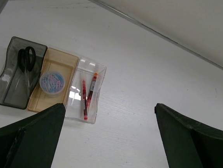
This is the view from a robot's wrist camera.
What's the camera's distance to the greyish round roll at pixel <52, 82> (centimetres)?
37.7
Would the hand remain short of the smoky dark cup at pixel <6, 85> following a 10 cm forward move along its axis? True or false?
True.
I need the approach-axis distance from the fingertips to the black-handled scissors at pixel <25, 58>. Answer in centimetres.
21.9
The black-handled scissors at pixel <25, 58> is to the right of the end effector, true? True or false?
False.
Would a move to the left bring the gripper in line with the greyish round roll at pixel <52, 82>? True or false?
True.
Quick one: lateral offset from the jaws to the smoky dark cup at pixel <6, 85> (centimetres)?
left: 26.4
